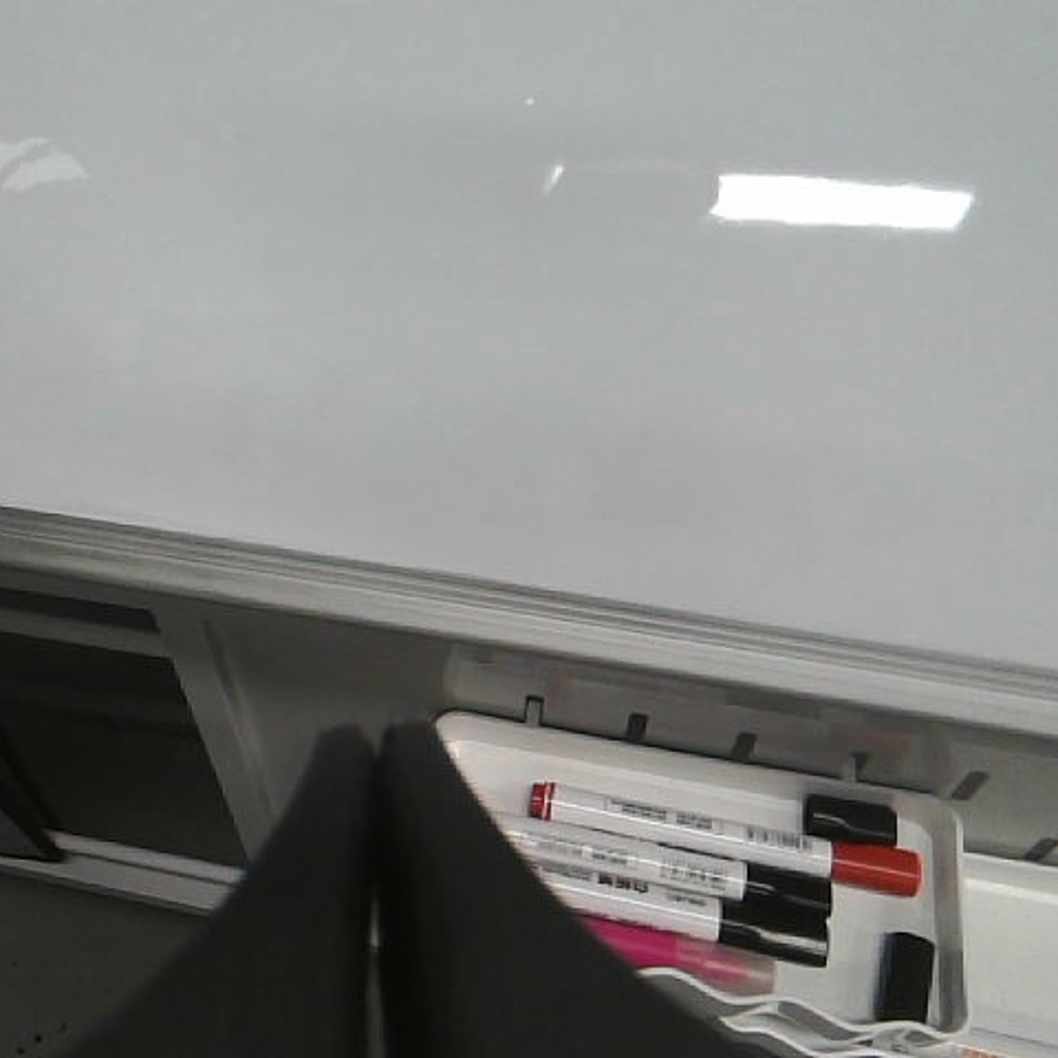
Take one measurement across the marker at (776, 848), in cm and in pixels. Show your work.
Physical size ≈ 14.4 cm
Edges: (529, 801), (921, 876)
Size in pixels = sqrt((921 - 529)^2 + (876 - 801)^2) = 399 px
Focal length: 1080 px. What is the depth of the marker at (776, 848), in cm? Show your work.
Depth = focal length * physical size / size in pixels = 1080 * 14.4 / 399 = 39.0 cm
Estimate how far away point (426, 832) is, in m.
0.09
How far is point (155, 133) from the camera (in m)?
0.29
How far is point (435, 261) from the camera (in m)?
0.28
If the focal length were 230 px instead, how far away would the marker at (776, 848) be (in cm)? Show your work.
Depth = focal length * physical size / size in pixels = 230 * 14.4 / 399 = 8.3 cm
